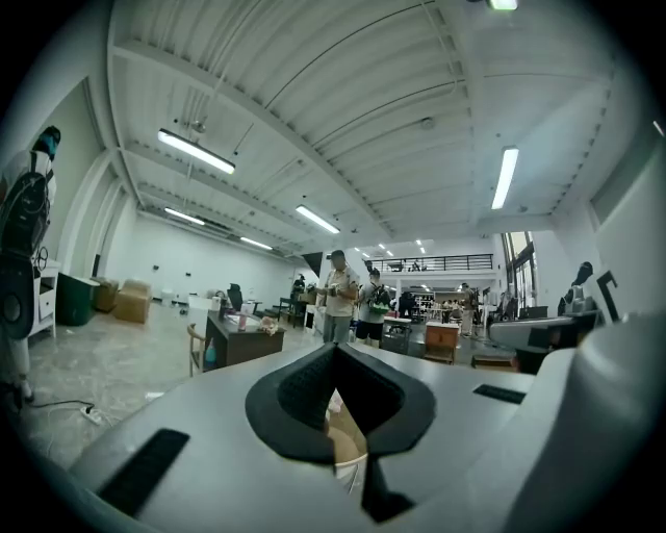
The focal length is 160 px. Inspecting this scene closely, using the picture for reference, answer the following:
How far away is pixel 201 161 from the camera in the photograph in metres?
1.864

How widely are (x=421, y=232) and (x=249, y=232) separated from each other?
15.848 feet

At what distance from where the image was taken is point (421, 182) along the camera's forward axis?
2.030m

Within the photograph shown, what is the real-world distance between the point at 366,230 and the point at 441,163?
2.432 m

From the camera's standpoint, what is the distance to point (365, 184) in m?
2.315

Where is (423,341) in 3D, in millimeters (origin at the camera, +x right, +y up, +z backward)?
(1917, -1629, -2933)

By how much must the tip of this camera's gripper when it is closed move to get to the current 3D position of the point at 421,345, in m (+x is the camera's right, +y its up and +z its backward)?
(1.828, -1.590, -2.722)

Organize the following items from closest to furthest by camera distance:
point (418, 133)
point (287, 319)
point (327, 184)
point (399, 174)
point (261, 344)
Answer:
point (261, 344)
point (418, 133)
point (399, 174)
point (327, 184)
point (287, 319)

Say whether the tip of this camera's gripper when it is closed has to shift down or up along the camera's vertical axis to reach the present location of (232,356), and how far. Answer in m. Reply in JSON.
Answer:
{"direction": "down", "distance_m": 0.561}

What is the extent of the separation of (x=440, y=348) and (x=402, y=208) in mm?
2819

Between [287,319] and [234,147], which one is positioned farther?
[287,319]

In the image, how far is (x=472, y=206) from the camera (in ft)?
7.231

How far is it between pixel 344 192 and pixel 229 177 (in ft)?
6.898

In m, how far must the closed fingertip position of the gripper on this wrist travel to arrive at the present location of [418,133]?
2.127

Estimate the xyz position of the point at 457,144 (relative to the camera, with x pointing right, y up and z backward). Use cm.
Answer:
(141.4, 140.3, -124.7)

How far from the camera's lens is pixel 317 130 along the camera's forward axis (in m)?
1.472

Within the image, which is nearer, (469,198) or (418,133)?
(418,133)

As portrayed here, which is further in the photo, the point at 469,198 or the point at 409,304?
the point at 409,304

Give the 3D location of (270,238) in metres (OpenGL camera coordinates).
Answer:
(-2.089, 0.903, -4.910)

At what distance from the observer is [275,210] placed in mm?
3366

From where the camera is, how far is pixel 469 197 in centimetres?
201.5

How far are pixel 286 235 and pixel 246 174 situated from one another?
8.916 ft

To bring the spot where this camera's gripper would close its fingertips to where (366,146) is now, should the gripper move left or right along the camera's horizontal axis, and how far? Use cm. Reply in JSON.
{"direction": "right", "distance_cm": 39.1}

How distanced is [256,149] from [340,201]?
1682 millimetres

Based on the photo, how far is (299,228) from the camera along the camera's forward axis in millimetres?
3913

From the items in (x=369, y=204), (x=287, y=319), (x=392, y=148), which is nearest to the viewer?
(x=392, y=148)

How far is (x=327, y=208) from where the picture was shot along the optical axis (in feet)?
10.406
